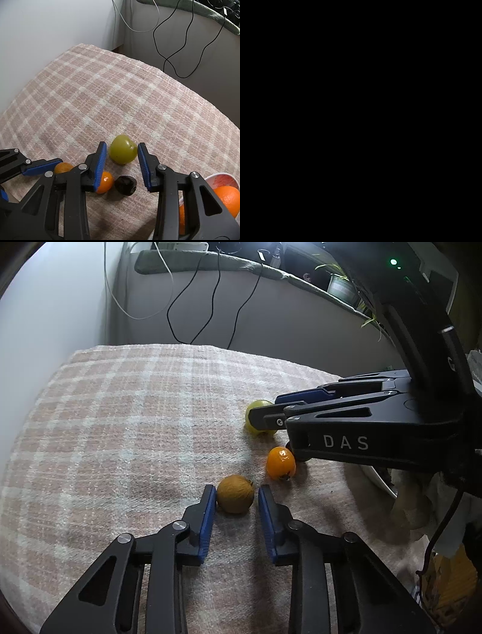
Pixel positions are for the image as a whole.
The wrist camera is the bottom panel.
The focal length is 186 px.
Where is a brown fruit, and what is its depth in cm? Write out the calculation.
Pixel: (235, 494)
Opposite edges: (216, 494), (254, 494)
Span in the image = 254 - 216 = 38 px
Physical span ~ 2.3 cm
Depth = focal length * physical span / span in the image = 186 * 2.3 / 38 = 11.3 cm
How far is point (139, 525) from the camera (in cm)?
9.7
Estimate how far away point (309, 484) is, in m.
0.153
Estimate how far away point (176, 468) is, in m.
0.131
